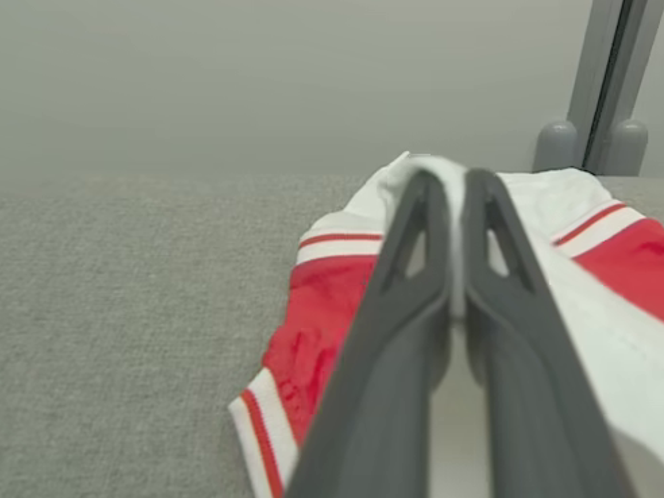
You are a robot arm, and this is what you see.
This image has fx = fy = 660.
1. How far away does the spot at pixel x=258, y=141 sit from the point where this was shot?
64.0 centimeters
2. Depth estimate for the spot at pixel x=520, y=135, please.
62.7 centimeters
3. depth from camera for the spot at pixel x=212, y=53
58.3 centimeters
